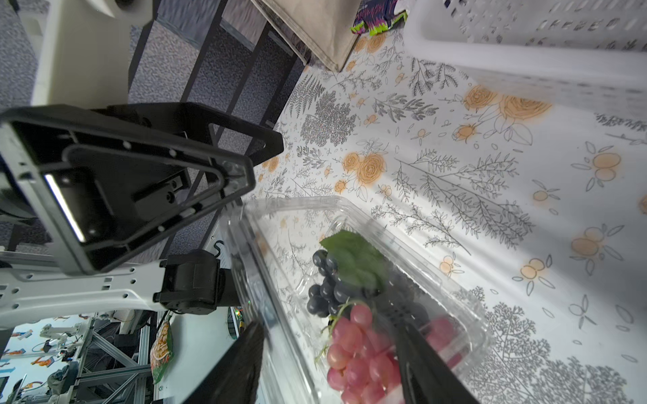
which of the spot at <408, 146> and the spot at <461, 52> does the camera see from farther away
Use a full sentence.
Ranking the spot at <408, 146> and the spot at <461, 52> by depth, the farther comes out as the spot at <408, 146>.
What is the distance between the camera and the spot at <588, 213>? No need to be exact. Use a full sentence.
The depth at the spot at <588, 213> is 16 centimetres.
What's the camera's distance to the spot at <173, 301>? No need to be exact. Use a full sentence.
In this image, the depth of the spot at <173, 301> is roughly 33 centimetres.
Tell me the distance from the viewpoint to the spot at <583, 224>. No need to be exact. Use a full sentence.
The camera is separated from the spot at <583, 224> by 16 centimetres.
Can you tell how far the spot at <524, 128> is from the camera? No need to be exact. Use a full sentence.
The spot at <524, 128> lies at roughly 20 centimetres from the camera.
